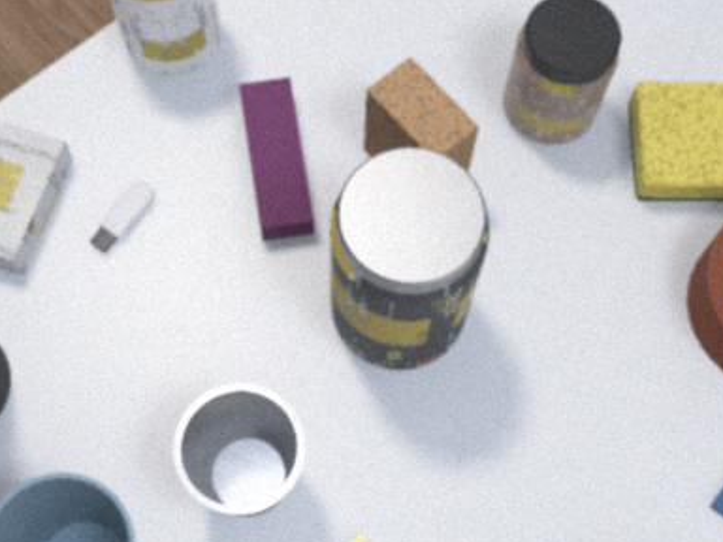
1. what's the real distance the jar @ (562,68) to the block @ (277,159)
In centimetres, please.
18.4
2. Determine whether the jar @ (562,68) or the surface at (450,40) is closer to the camera.
jar @ (562,68)
3. What's the distance to the block @ (277,159) from the camera position in centimetres?
80.6
4. Find the depth of the surface at (268,377). In centimetres, please.
78.3
5. If you measured from the camera, how much farther would the surface at (78,34) be than the surface at (539,42) in centimetres?
89.6
6. How far does the camera sit from the surface at (251,119) in centimetres?
81.5
7. quick q: the surface at (260,96) under 60 cm from the cam? Answer yes or no.
no
8. Checking: how far is the surface at (539,42) from the surface at (251,119) in centimetres?
18.7
